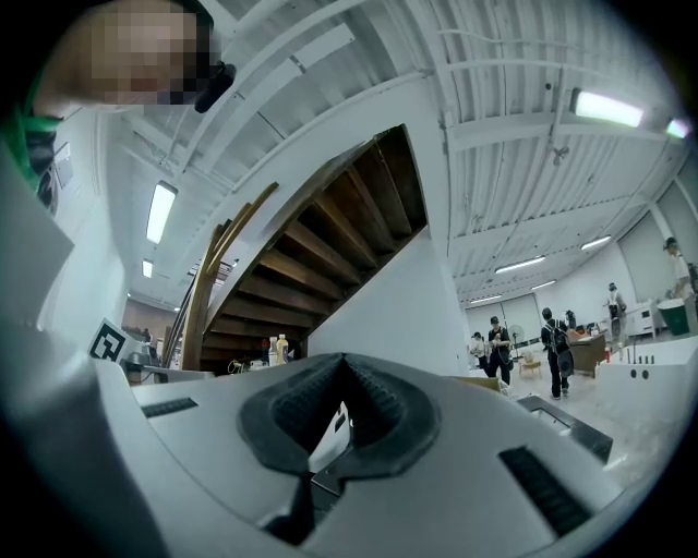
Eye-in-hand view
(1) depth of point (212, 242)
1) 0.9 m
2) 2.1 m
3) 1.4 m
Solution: 3
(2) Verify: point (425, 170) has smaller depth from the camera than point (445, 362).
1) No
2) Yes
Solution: 2
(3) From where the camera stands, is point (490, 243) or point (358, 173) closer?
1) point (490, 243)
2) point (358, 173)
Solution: 2
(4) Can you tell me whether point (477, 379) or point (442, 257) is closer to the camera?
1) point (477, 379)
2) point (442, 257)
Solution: 1
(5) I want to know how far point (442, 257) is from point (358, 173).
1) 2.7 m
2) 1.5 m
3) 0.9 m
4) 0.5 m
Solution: 2
